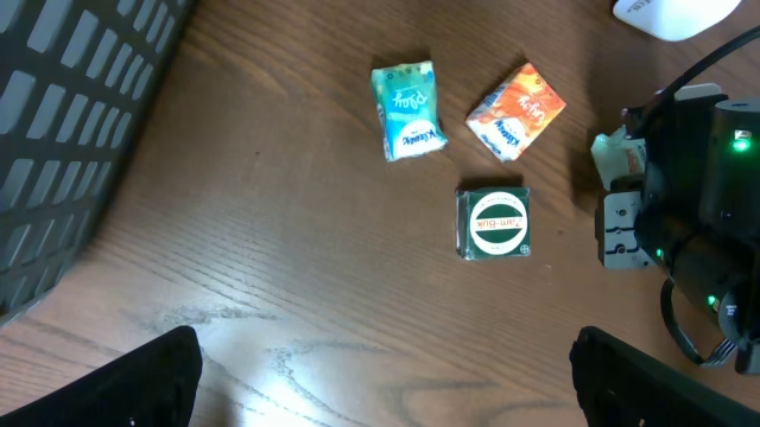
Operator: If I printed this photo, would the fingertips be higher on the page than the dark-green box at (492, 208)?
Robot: No.
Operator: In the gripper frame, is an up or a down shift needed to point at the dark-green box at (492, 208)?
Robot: It's down.
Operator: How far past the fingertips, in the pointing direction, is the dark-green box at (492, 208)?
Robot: 0.238 m.
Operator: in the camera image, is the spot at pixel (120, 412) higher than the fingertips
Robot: No.
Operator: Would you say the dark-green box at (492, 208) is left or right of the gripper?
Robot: The dark-green box at (492, 208)? right.
